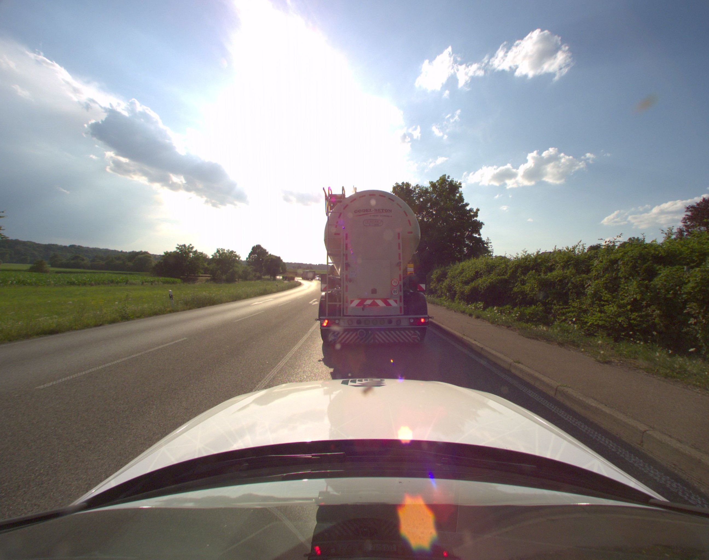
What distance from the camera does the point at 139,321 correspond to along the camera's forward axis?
386 inches

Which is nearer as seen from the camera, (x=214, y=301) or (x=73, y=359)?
(x=73, y=359)

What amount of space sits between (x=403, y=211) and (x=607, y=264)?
4982 millimetres

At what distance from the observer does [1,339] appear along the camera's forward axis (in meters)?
6.67

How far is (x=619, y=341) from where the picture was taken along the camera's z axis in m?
5.12

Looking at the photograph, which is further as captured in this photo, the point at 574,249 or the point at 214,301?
the point at 214,301

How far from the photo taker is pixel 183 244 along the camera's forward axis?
7145 cm

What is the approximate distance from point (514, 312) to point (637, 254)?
3146mm

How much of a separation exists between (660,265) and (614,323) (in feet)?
4.54

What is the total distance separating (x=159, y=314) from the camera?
464 inches

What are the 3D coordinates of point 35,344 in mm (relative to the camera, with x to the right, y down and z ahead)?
(-7739, 1562, 6336)

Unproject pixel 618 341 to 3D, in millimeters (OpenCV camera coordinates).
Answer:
(4834, 1154, 4943)

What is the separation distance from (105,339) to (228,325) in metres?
3.00

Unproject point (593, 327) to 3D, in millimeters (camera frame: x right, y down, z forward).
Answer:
(5286, 1086, 5994)

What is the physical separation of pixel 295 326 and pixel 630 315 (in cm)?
832

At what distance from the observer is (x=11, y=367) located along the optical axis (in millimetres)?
4663

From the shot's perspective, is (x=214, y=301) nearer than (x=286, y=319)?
No

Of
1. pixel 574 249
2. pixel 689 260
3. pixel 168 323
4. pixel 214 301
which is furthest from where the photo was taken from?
pixel 214 301

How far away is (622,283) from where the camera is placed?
220 inches

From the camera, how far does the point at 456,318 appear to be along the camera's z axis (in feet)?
31.4

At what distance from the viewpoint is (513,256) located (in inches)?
419

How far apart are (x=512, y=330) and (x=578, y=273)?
2.46 m

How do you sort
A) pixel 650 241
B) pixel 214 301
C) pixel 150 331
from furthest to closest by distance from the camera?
pixel 214 301, pixel 150 331, pixel 650 241
